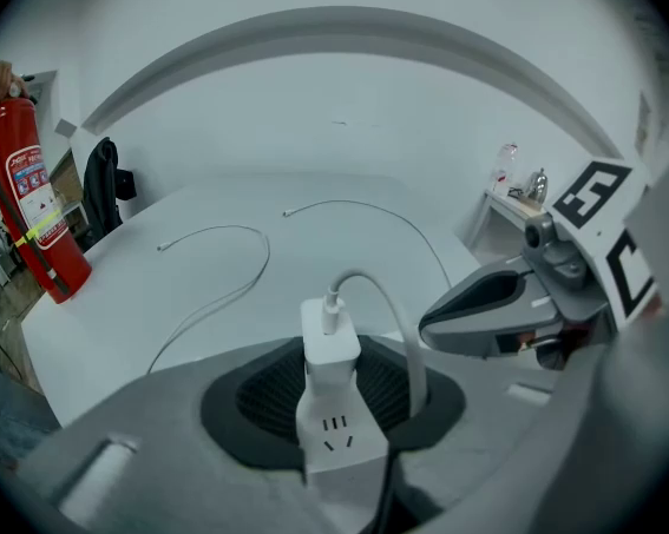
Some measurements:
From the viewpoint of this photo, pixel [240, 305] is 207 mm away.
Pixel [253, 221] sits 380 mm from the camera.
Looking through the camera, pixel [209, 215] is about 404 mm away.
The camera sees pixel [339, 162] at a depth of 823 mm.
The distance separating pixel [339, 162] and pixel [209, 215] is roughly 686 mm.
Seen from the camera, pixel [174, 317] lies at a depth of 179 mm.
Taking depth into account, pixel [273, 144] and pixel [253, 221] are 684 mm apart.
